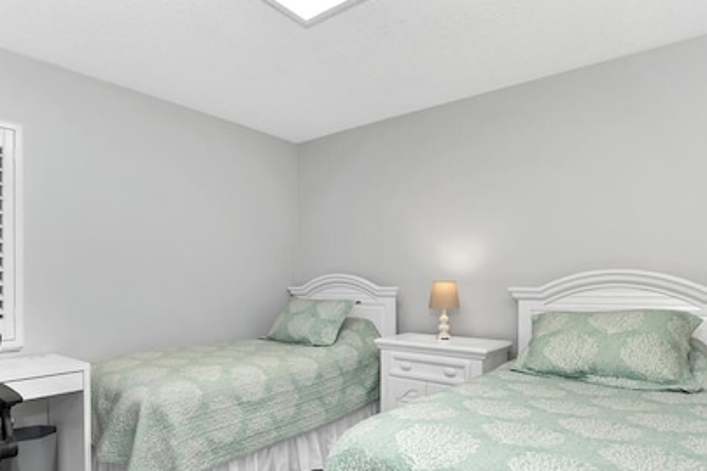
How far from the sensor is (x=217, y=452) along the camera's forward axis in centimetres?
231

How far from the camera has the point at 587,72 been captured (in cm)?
317

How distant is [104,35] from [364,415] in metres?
2.83

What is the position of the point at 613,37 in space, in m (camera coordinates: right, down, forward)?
(1.36, -1.03, 2.82)

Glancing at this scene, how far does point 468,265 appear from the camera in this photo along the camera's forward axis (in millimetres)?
3519

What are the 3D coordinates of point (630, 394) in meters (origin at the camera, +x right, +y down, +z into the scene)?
(1.13, 0.66, 2.04)

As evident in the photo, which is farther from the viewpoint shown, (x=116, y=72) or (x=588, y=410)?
(x=116, y=72)

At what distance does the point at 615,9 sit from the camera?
2.54 m

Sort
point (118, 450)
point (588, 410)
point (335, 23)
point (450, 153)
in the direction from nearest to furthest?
point (588, 410) < point (118, 450) < point (335, 23) < point (450, 153)

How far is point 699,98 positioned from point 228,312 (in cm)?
329

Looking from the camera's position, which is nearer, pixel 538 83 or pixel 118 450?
pixel 118 450

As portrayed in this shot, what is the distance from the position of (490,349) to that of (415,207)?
1.30 m

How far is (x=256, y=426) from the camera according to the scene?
2.52 metres

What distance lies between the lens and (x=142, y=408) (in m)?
2.12

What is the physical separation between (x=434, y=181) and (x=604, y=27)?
139 centimetres

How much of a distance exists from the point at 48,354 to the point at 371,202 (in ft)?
8.25

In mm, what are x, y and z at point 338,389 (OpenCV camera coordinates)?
(-102, 997, 3089)

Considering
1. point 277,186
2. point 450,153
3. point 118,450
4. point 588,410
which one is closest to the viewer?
point 588,410

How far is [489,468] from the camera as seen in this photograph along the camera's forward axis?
1281 mm

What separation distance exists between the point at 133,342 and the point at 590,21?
3.22 metres

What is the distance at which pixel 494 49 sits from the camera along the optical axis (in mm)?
2920

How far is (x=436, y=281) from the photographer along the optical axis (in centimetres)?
362

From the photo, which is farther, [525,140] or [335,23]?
[525,140]
